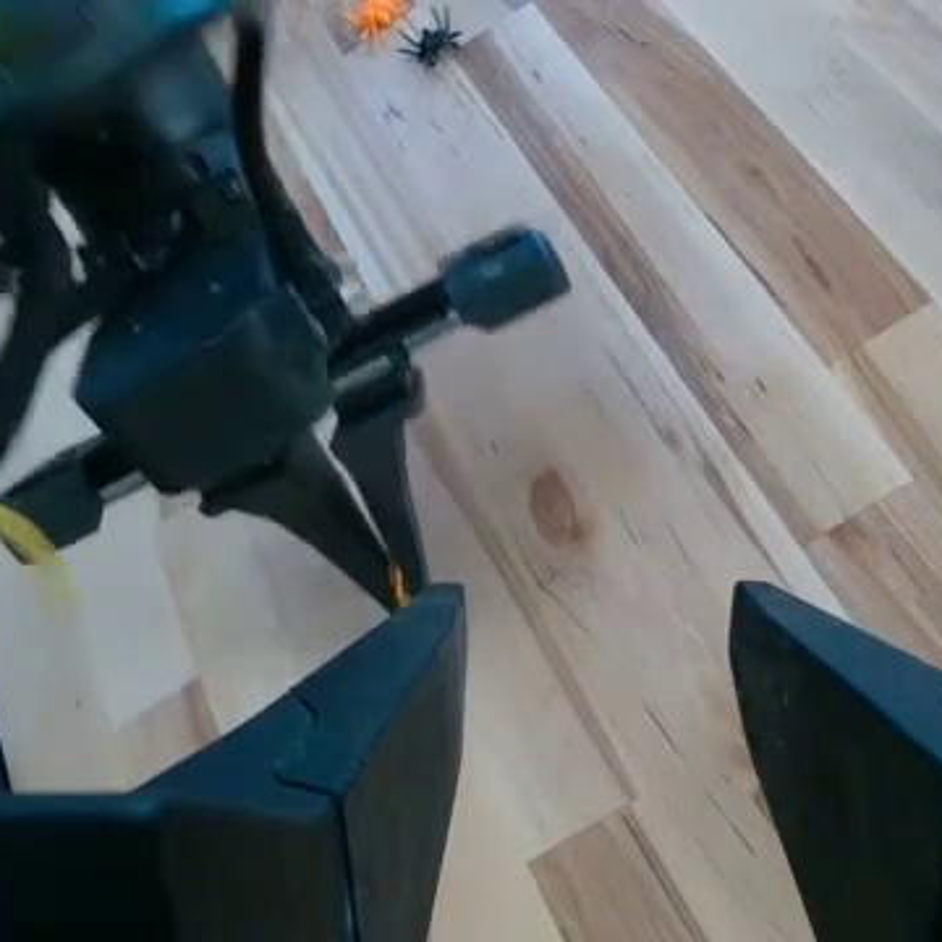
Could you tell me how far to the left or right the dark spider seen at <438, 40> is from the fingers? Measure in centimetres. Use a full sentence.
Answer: The off-center distance of the dark spider seen at <438, 40> from the gripper centerline is 5.5 centimetres to the left.
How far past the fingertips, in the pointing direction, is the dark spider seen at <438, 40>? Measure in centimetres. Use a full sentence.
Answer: Ignoring sideways offset, the dark spider seen at <438, 40> is ahead of the fingertips along the tool axis by 35.1 centimetres.
